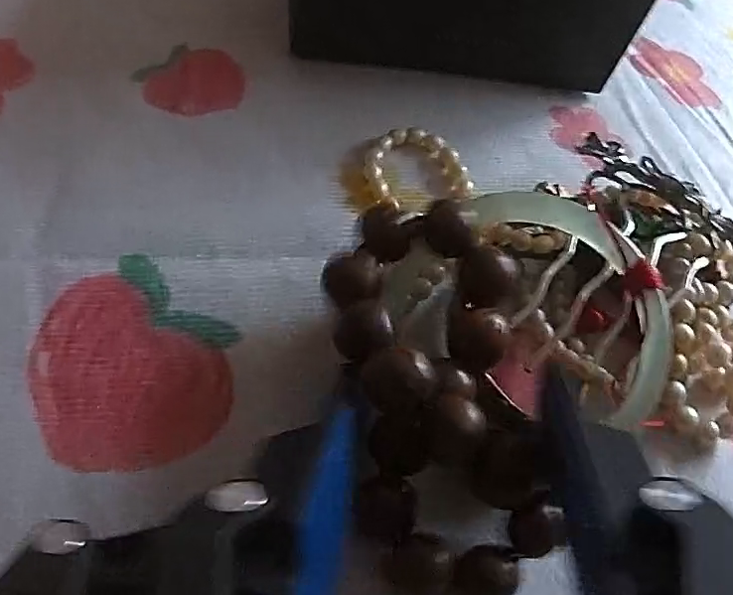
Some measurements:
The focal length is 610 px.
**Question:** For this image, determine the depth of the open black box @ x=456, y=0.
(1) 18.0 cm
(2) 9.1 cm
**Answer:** (1) 18.0 cm

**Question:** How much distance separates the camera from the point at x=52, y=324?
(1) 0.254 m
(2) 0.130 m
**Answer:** (2) 0.130 m

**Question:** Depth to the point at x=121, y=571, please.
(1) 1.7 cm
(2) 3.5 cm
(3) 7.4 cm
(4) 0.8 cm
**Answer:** (3) 7.4 cm

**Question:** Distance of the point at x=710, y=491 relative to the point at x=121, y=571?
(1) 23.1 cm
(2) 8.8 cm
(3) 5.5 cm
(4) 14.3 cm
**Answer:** (4) 14.3 cm

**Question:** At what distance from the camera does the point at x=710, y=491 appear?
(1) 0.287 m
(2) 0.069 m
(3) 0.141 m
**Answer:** (3) 0.141 m

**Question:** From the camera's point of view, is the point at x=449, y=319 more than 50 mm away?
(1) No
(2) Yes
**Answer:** (2) Yes

